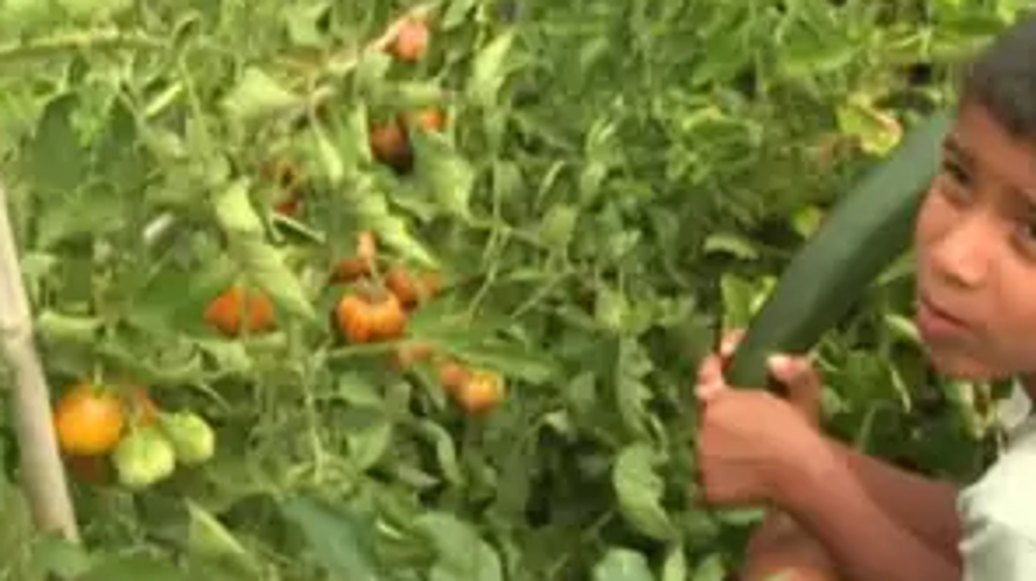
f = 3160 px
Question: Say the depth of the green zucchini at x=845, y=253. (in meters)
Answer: 2.584 meters

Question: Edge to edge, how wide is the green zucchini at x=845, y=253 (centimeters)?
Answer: 6.1 centimeters

